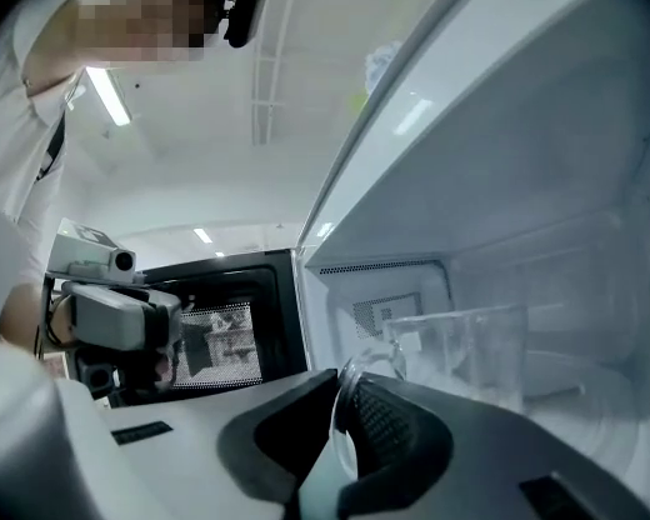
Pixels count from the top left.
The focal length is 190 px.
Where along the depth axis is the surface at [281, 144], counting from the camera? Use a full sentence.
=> The depth of the surface at [281, 144] is 2612 mm.
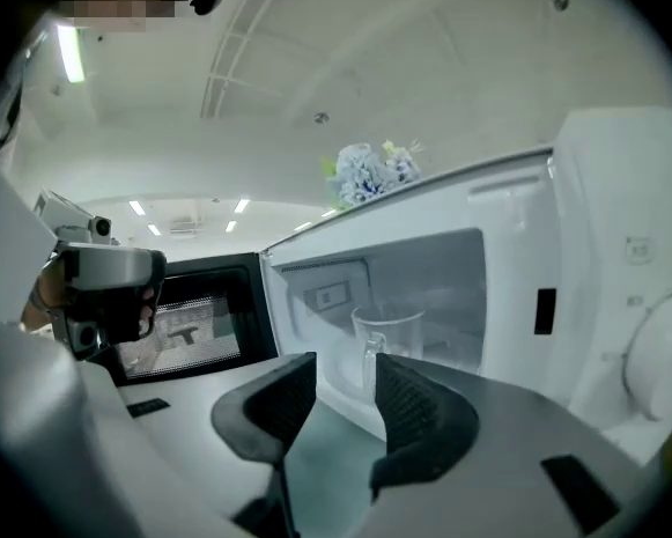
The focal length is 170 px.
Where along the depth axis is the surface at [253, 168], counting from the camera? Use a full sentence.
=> The depth of the surface at [253, 168] is 2342 mm.
